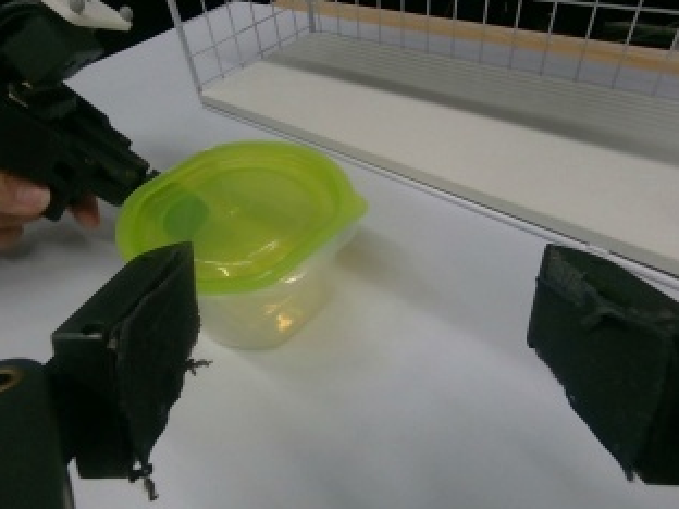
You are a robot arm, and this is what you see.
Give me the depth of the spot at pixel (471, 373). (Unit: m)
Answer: 0.212
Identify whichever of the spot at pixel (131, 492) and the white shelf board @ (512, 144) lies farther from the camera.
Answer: white shelf board @ (512, 144)
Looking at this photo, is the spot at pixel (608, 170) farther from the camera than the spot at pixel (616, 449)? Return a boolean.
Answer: true
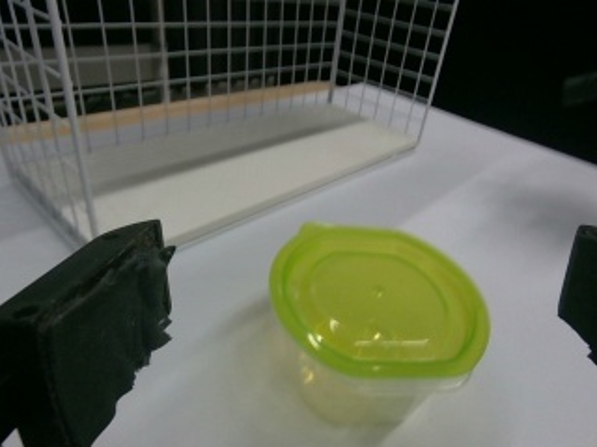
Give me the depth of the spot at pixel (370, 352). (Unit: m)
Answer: 0.165
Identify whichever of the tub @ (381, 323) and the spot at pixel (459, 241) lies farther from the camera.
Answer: spot at pixel (459, 241)
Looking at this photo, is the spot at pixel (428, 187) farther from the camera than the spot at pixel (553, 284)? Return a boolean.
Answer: true
